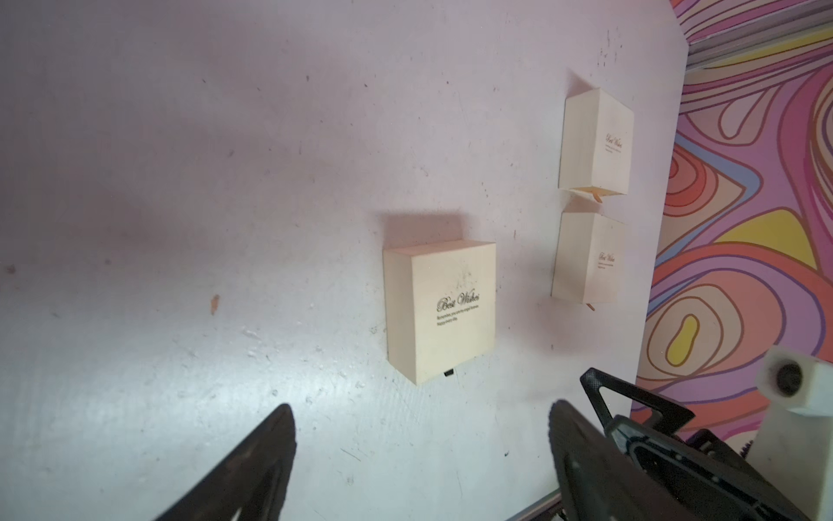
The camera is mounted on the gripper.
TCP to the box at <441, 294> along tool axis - 100 mm
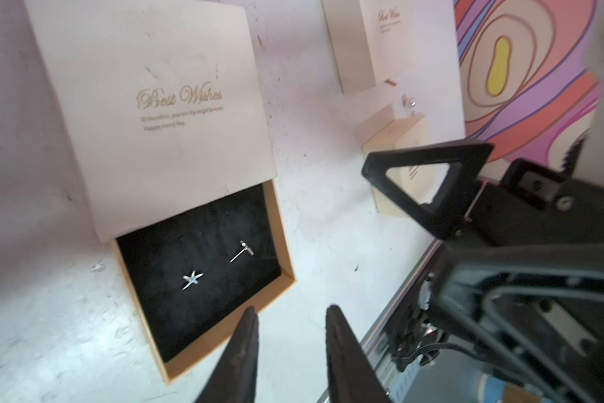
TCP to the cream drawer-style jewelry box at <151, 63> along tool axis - 60 mm
